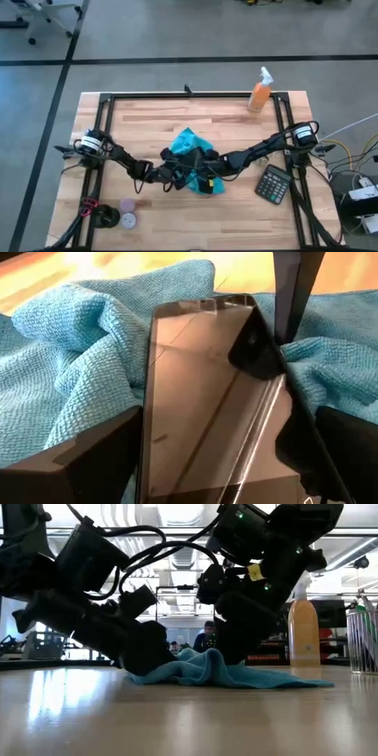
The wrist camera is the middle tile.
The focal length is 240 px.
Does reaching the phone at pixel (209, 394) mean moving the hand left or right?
Left.
